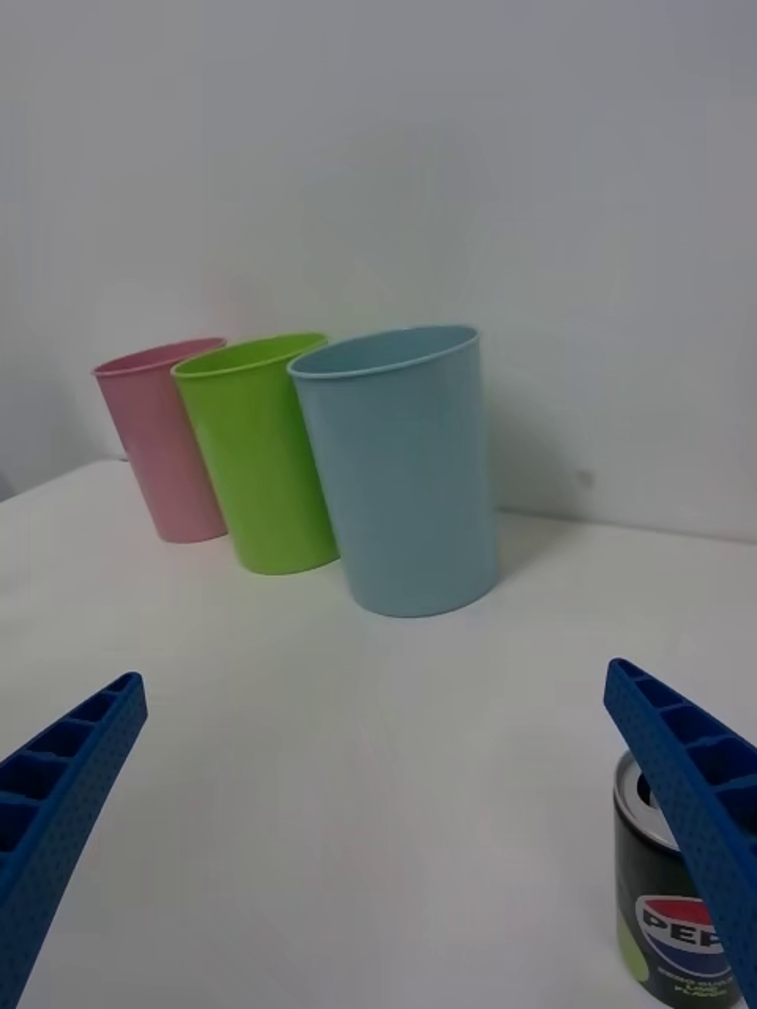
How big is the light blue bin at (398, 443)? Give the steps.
True size ≈ 26.7 cm
Edge pixels: (381, 334), (414, 615)
Size in pixels = sqrt((414 - 381)^2 + (615 - 334)^2) = 283 px
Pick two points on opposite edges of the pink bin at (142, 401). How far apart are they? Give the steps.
True size ≈ 24.8 cm
Edge pixels: (160, 347), (160, 535)
Size in pixels = 535 - 347 = 188 px
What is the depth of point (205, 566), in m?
0.708
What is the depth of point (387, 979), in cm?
28.4
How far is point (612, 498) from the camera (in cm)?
62.1
